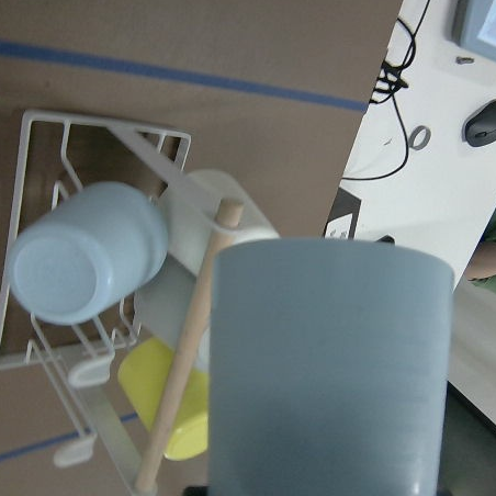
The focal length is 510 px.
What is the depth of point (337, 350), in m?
0.100
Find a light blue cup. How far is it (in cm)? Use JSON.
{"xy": [99, 246], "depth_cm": 25.9}
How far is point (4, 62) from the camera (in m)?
0.332
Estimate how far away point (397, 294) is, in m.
0.105
